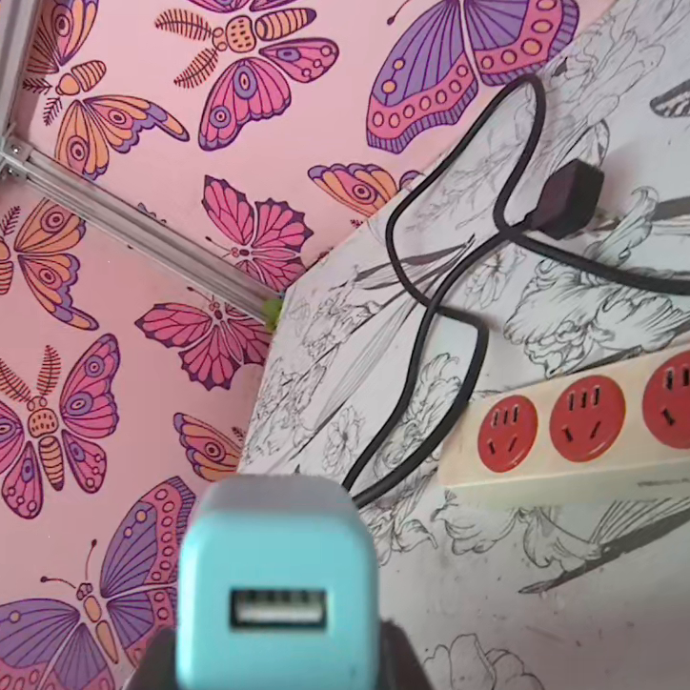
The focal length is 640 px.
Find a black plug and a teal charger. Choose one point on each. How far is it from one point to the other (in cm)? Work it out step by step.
Black plug: pixel (567, 211), depth: about 34.1 cm
Teal charger: pixel (281, 568), depth: about 8.1 cm
Difference in the image plane: about 17.2 cm
Depth difference = 34.1 - 8.1 = 26.0 cm
Total distance = sqrt(difference in the image plane^2 + depth difference^2) = sqrt(17.2^2 + 26.0^2) = 31.2 cm
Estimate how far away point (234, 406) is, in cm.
82.2
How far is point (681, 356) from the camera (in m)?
0.248
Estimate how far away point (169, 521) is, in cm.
72.4
